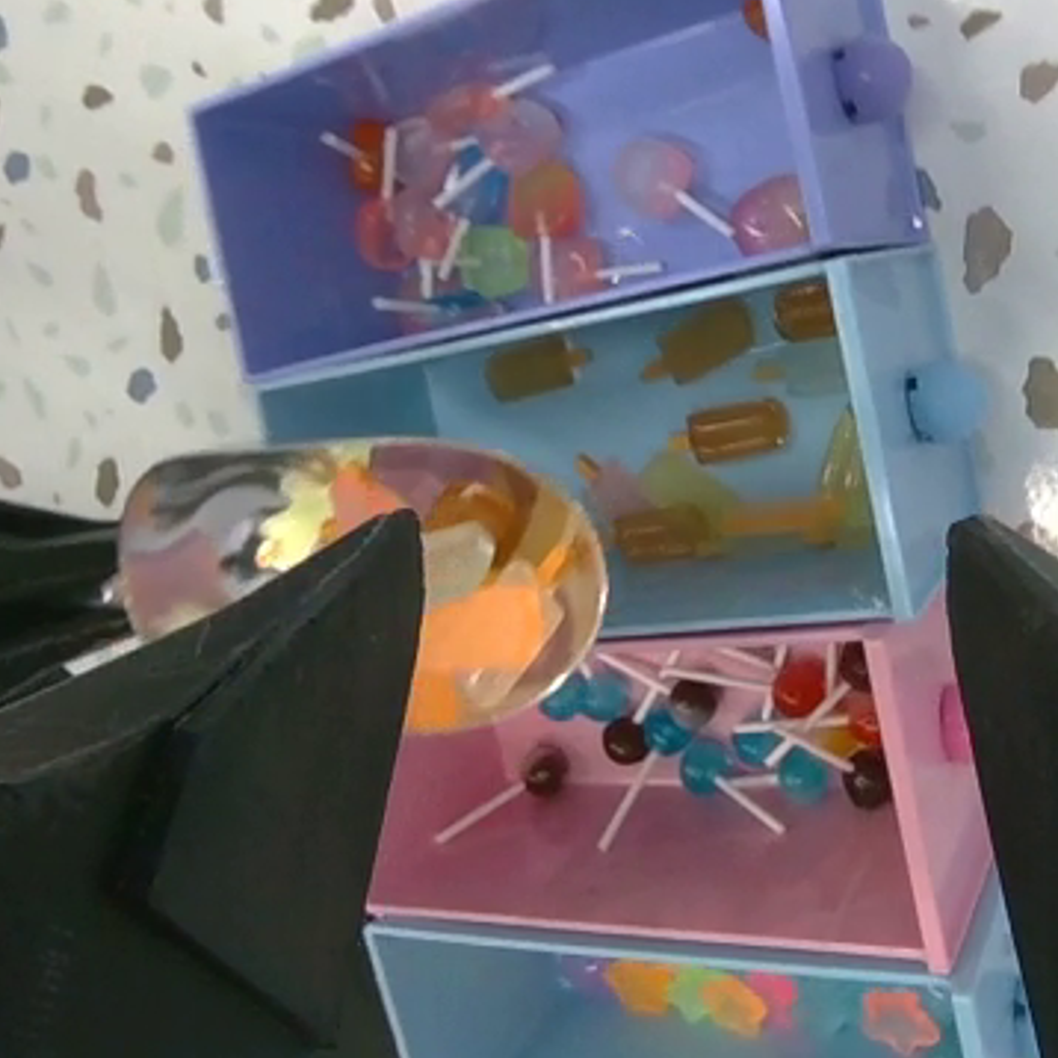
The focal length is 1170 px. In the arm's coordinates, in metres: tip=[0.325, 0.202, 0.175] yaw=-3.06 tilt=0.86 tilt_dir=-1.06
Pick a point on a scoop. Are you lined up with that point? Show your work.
Scoop: at (497, 630)
Where the gripper would land if it went straight down: (884, 437)
Offset right in the picture ≈ -0.053 m
Offset up in the picture ≈ -0.030 m
Picture right, in the arm's axes = (cos(yaw), sin(yaw)) = (cos(-3.06), sin(-3.06)) = (-0.997, -0.082)
Picture up, in the arm's axes = (-sin(yaw), cos(yaw)) = (0.082, -0.997)
Move = offset right * picture right + offset up * picture up = -0.053 * (-0.997, -0.082) + (-0.030) * (0.082, -0.997) = (0.050, 0.034) m
Target = tip + move = (0.325, 0.202) + (0.050, 0.034) = (0.375, 0.236) m
Distance to move = sqrt(0.050^2 + 0.034^2) = 0.060 m
Lined up (within 0.02 m)? 0.060 >= 0.02, so no
